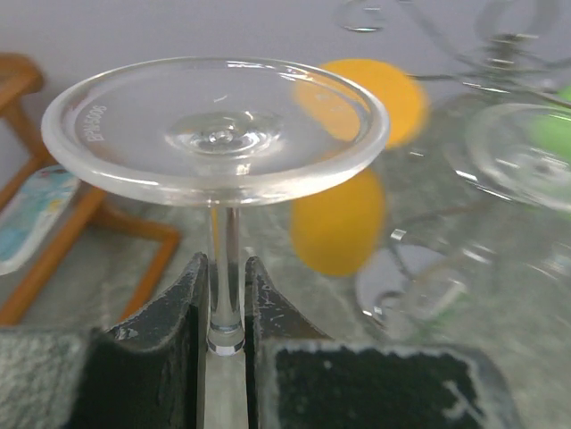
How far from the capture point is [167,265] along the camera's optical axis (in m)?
0.56

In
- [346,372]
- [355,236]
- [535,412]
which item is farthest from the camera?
[535,412]

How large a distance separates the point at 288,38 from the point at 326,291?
1.152ft

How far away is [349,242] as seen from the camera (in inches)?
12.26

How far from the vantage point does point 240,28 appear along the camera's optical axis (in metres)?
0.51

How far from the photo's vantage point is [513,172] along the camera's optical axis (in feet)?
0.60

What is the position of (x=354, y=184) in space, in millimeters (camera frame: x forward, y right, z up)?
(282, 49, 21)

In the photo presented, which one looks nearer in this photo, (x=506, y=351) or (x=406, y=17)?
(x=506, y=351)

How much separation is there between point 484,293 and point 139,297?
1.470 feet

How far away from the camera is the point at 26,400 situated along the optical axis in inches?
1.14

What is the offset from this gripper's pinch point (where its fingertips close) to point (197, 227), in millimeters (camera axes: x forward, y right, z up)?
(456, -120, -2)

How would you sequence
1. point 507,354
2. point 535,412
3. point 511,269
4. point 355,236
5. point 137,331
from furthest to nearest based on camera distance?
point 511,269 > point 507,354 > point 535,412 > point 355,236 > point 137,331

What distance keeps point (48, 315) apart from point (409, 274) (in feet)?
1.65

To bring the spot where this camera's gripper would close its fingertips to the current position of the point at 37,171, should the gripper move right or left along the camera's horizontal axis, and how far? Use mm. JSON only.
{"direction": "left", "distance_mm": 308}

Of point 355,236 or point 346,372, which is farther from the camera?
point 355,236

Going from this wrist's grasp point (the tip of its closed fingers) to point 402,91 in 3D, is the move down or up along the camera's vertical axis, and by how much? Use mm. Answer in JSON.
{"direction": "up", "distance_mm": 89}

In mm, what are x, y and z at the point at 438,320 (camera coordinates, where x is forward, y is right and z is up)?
(482, 183, -128)

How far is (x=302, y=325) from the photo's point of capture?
0.08 m

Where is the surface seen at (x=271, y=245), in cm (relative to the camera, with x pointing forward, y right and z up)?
(57.3, -2.2, -4.5)

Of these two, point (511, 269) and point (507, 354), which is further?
point (511, 269)

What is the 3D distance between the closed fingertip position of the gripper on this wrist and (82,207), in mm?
362

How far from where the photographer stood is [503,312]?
1.601ft

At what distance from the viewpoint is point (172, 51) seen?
19.57 inches

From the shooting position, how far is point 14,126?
458 millimetres

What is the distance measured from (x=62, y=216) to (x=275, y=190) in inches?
17.23

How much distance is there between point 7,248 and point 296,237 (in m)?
0.32

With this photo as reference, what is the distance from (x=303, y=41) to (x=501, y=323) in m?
0.44
